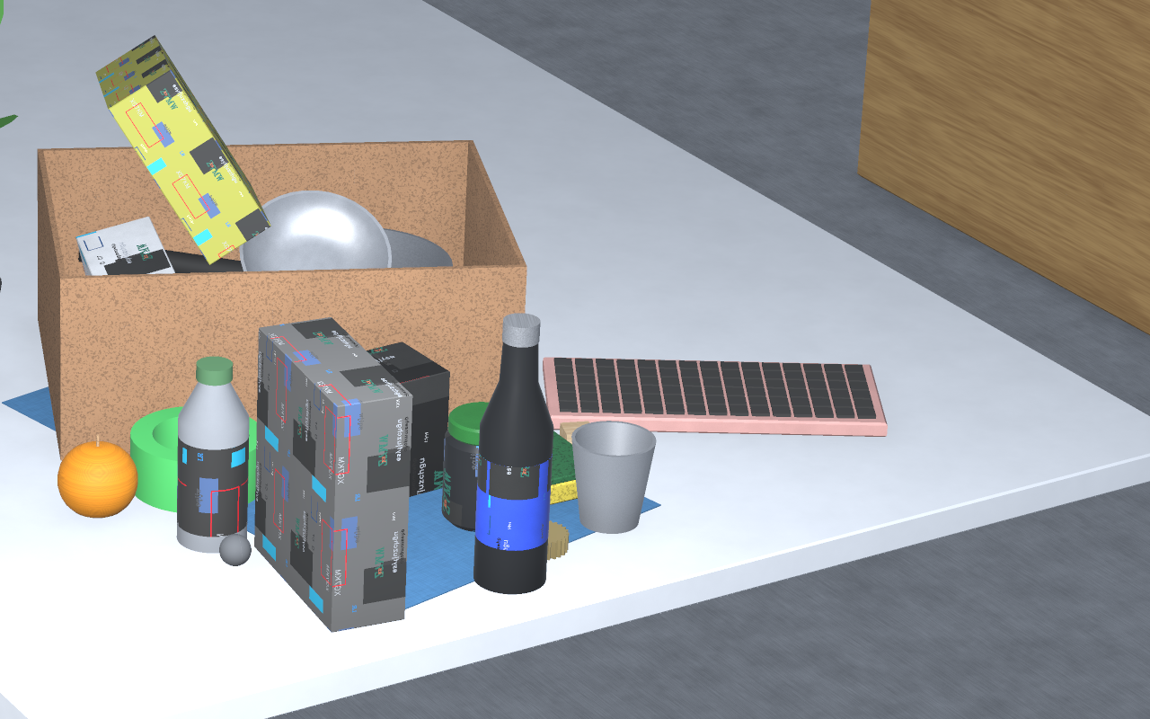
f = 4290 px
Q1. What's the distance from my viewpoint to the keyboard near (716, 395)?
(A) 3.85 m
(B) 6.42 m
(C) 10.71 m
A1. A

Q2. Which has more distance from the camera: the spot at (332, 275) or the spot at (873, 181)?
(A) the spot at (332, 275)
(B) the spot at (873, 181)
A2. B

Q3. What is the distance between the camera and the bottle near (212, 460)?
(A) 3.51 m
(B) 7.16 m
A3. A

Q4. How far does the box near (181, 150) lie from the point of view of this shot?
(A) 3.68 m
(B) 2.13 m
A4. A

Q5. What's the z-distance of the spot at (88, 442) from the camera?
(A) 15.05 m
(B) 9.34 m
(C) 5.79 m
(D) 3.59 m
A5. D

Q6. how far away is the spot at (1010, 270) from the camera in this shot
(A) 10.24 m
(B) 5.89 m
A6. B

